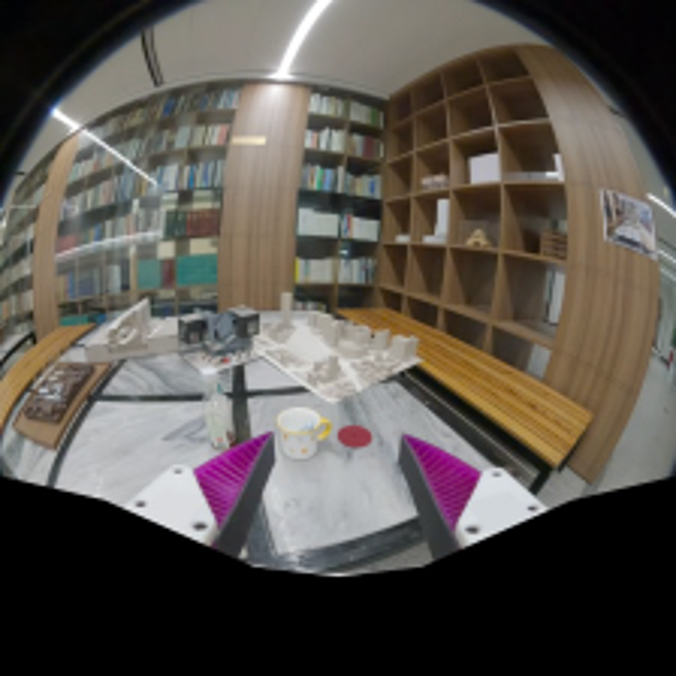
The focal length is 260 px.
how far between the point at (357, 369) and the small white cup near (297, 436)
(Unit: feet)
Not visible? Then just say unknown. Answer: 2 ft
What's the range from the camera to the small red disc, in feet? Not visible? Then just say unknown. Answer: 2 ft
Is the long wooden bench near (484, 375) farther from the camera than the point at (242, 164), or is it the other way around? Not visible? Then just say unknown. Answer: the point at (242, 164)
